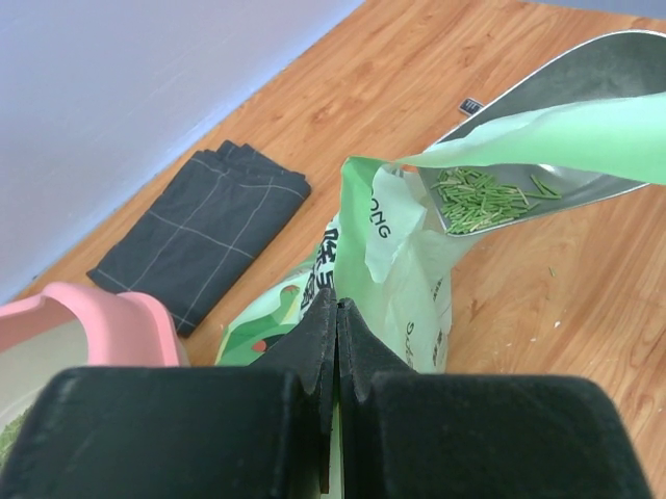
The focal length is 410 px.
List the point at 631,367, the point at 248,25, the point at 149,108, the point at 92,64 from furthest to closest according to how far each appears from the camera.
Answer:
the point at 248,25
the point at 149,108
the point at 92,64
the point at 631,367

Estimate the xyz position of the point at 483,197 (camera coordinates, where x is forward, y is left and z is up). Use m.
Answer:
(0.224, -0.079, 0.031)

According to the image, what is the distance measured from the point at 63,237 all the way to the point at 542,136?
2.126 feet

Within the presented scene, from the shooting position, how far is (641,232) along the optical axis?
1.273 feet

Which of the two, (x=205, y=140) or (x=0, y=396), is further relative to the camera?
(x=205, y=140)

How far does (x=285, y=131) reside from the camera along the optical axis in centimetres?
60.8

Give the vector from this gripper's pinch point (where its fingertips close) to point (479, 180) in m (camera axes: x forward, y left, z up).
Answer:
(0.077, -0.079, 0.059)

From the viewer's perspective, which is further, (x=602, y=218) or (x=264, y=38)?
(x=264, y=38)

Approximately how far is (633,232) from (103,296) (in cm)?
48.7

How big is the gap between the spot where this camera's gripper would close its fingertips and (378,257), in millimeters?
39

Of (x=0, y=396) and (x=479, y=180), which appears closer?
(x=479, y=180)

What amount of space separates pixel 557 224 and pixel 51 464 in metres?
0.459

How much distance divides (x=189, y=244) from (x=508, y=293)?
36.0 centimetres

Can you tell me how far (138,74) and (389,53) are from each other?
1.248 feet

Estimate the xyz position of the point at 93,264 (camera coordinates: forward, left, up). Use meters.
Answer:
(0.552, 0.338, -0.016)

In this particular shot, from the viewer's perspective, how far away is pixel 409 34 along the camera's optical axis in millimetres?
671

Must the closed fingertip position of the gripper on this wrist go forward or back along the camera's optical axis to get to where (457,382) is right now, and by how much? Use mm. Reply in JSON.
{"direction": "back", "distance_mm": 115}

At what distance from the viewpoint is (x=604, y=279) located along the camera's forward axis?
14.65 inches

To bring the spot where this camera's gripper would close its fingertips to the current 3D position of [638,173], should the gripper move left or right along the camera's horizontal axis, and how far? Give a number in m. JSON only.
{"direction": "right", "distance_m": 0.105}

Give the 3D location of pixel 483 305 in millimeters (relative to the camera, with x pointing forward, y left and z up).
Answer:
(388, -137, -50)

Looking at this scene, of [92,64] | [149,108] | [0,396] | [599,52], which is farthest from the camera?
[149,108]

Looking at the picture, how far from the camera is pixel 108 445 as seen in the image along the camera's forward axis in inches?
1.21

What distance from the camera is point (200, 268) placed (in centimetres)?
47.0

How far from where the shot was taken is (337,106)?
2.003ft

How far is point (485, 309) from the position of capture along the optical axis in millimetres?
385

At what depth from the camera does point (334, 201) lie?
50.8 cm
